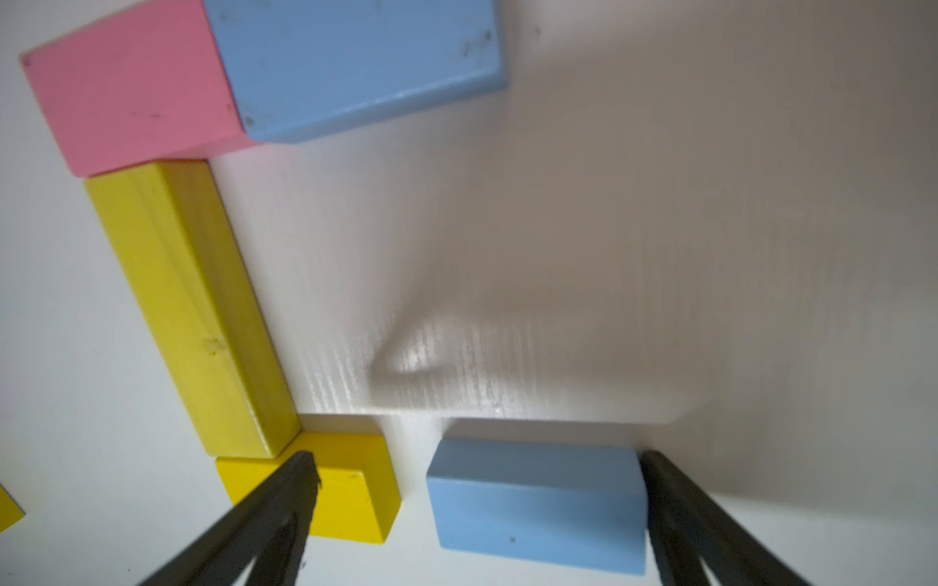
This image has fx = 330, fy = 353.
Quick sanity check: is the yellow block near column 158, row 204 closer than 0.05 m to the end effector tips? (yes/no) No
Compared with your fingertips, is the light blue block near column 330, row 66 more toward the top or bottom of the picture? Top
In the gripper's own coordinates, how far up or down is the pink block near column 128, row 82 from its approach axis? Up 0.094 m
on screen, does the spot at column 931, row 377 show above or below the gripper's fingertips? Above
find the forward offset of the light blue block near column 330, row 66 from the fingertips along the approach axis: About 0.017 m
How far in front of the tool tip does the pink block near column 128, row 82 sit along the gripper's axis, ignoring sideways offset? About 0.026 m
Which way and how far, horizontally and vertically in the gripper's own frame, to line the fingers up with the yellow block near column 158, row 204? Left 0.085 m, then up 0.068 m
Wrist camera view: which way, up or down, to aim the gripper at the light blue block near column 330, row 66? Up
